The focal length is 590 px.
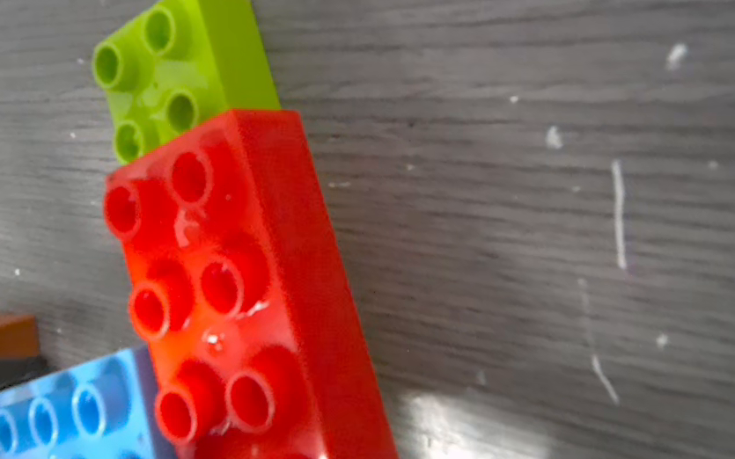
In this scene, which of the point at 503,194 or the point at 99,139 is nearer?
the point at 503,194

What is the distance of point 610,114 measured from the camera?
101 mm

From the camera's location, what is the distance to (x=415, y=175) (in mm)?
118

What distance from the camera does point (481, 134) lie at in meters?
0.111

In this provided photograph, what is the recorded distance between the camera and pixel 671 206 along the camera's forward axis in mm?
99

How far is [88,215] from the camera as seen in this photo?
0.166 m

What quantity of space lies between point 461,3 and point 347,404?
0.071 meters

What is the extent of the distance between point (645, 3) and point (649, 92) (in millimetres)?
13

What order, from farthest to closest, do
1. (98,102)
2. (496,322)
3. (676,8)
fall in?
1. (98,102)
2. (496,322)
3. (676,8)

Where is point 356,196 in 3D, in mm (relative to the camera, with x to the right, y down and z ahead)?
(-3, -7, 125)

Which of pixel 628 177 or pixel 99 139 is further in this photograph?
pixel 99 139

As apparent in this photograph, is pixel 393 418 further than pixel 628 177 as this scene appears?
Yes

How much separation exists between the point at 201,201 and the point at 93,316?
9.2cm

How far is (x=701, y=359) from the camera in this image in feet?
0.328

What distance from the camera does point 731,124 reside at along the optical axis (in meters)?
0.093

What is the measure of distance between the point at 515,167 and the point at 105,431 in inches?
3.40

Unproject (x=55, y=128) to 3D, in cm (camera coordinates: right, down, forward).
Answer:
(-9.2, -2.8, 16.7)

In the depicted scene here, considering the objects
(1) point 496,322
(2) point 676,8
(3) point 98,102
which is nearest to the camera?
(2) point 676,8

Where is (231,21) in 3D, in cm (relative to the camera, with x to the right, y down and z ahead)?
(-2.8, -4.0, 11.7)

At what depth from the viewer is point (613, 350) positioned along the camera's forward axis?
4.17 inches

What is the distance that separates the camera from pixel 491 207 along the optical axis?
11.2 cm

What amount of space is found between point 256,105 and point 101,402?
0.059 m
